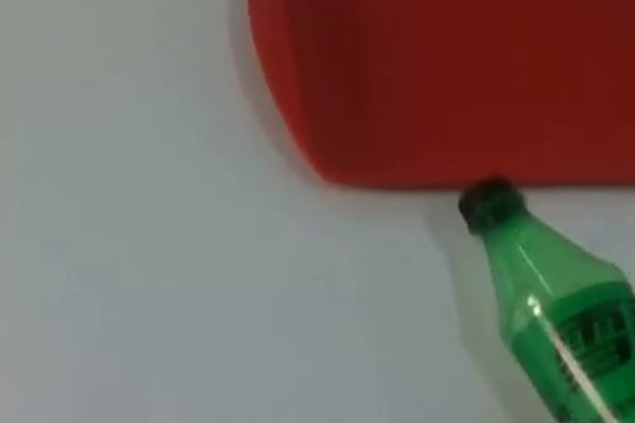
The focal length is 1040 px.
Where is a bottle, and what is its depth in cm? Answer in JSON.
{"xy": [634, 408], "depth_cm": 43.2}
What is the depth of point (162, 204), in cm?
56.1
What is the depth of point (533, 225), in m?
0.51
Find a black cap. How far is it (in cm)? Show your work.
Position in the image: (489, 203)
Edge pixels: (462, 216), (517, 189)
Apparent span = √((517 − 462)² + (216 − 189)²) = 61 px
Physical span ≈ 3.0 cm
Distance from the camera = focal length × physical span / apparent span = 1040 × 3.0 / 61 = 51.1 cm
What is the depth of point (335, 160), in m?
0.57
